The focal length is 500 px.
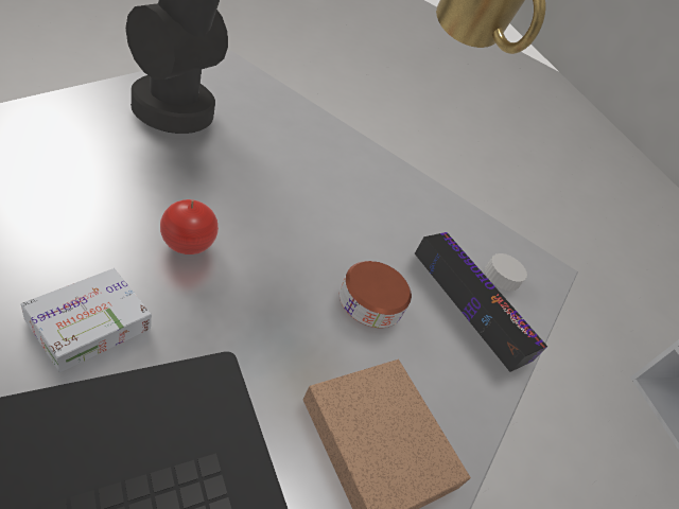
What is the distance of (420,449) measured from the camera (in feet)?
1.54

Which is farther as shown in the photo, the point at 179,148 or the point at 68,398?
the point at 179,148

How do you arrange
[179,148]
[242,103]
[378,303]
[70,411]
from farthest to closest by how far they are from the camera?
[242,103] → [179,148] → [378,303] → [70,411]

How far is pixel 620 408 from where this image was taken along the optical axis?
173.0cm

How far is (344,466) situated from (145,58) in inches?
23.30

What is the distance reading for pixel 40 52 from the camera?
2229mm

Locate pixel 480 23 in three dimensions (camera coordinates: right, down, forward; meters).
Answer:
(0.131, -0.216, 0.465)

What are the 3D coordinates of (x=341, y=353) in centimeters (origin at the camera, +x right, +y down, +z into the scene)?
(0.2, 11.1, 55.7)

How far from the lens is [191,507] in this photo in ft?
1.29

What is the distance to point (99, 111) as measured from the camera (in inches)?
29.03

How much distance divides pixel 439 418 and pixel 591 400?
1.45 m

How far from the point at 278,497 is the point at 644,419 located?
175.7 centimetres

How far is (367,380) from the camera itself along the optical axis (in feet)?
1.67

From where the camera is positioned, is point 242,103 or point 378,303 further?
point 242,103

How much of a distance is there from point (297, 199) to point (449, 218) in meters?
0.25

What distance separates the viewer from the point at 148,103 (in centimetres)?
72.7

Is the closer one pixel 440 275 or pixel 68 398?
pixel 68 398

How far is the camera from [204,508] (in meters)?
0.40

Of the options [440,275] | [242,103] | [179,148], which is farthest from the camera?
[242,103]

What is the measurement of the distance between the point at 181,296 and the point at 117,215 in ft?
0.47

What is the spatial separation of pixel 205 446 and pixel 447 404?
26.4 cm

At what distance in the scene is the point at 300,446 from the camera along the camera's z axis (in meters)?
0.47

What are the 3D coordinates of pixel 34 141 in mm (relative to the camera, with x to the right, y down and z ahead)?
(-400, -148, 653)
